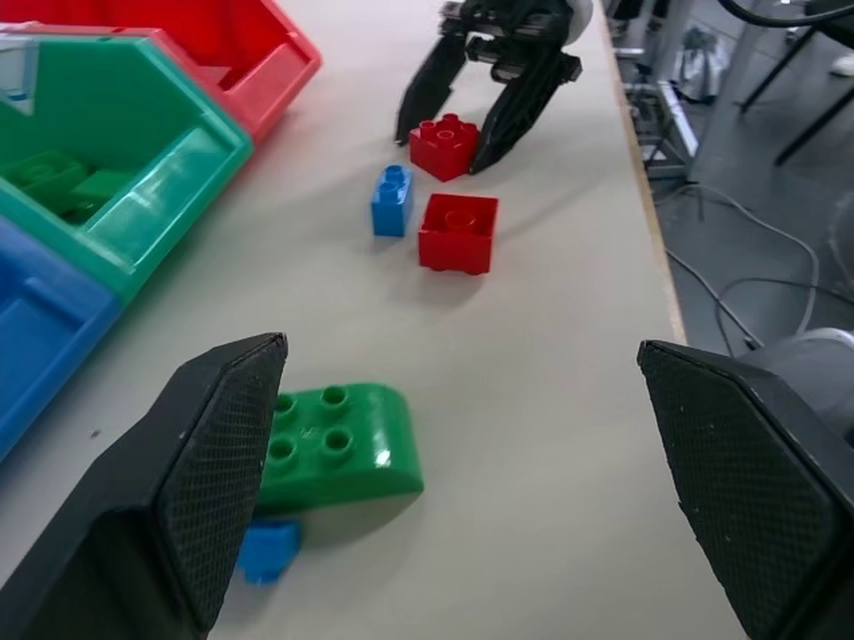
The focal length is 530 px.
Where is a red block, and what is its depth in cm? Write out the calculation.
Pixel: (458, 227)
Endpoints: (421, 228), (492, 237)
Size in the image = √((492 − 421)² + (237 − 228)²) = 72 px
Real size ≈ 3.2 cm
Depth = focal length × real size ÷ size in the image = 530 × 3.2 ÷ 72 = 23.6 cm
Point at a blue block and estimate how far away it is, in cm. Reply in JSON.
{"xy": [392, 199], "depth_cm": 24.5}
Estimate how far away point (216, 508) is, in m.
0.069
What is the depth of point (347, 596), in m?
0.136
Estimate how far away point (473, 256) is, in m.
0.223
